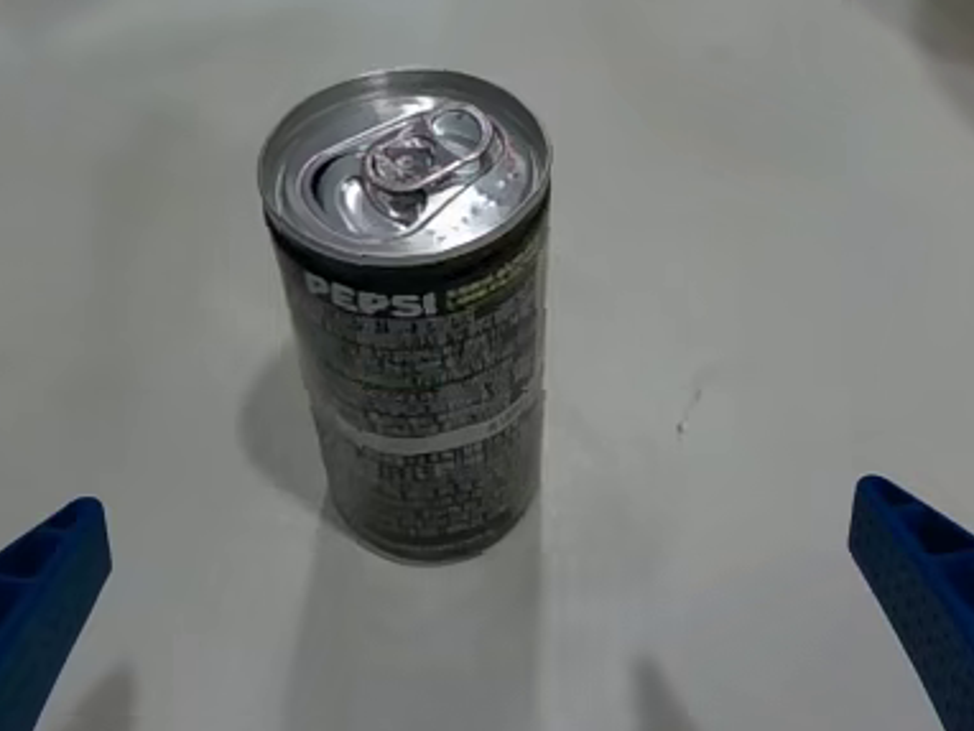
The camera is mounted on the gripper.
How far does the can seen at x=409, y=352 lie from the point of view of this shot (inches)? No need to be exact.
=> 7 inches.
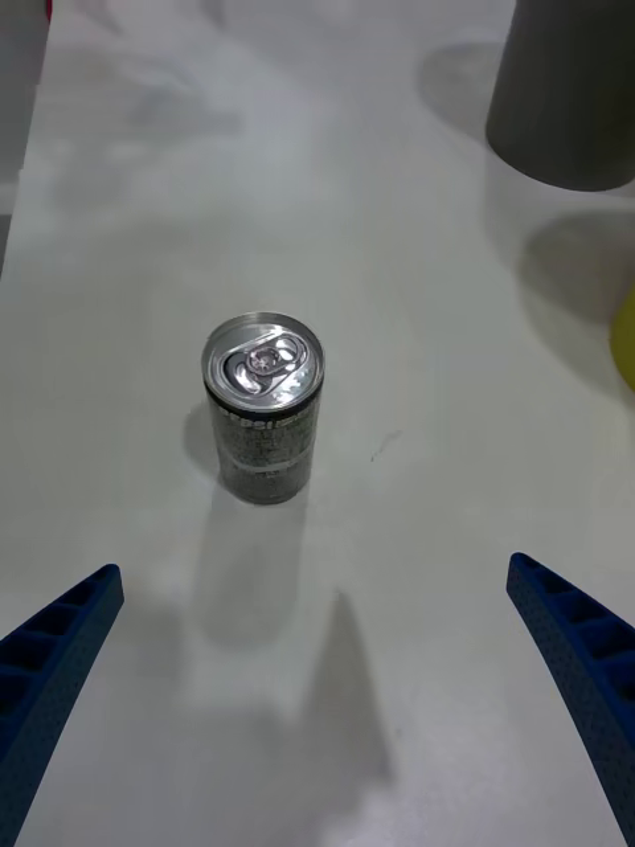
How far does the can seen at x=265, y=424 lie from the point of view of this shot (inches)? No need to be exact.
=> 8 inches.
